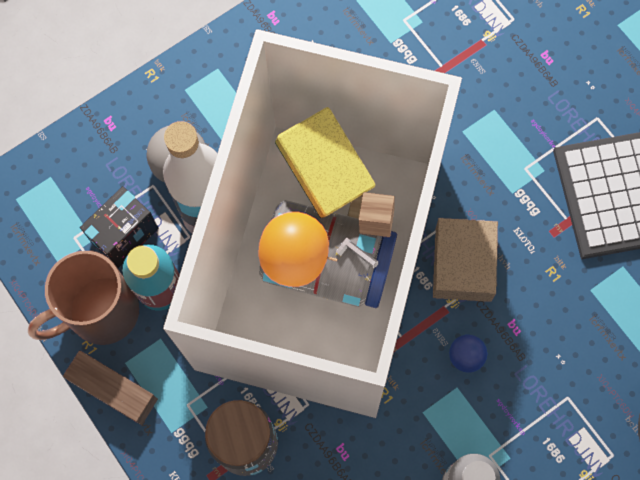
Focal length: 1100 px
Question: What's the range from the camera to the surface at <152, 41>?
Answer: Depth: 2.271 meters.

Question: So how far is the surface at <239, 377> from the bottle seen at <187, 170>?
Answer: About 0.233 meters.

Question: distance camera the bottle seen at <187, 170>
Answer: Maybe 1.048 meters.

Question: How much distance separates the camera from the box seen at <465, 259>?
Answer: Estimated at 1.167 meters.

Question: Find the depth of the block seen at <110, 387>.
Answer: I'd say 1.141 meters.

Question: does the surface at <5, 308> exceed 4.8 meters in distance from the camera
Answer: No

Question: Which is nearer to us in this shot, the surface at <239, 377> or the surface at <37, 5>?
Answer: Should be the surface at <239, 377>.

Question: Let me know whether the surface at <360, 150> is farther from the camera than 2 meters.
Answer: No

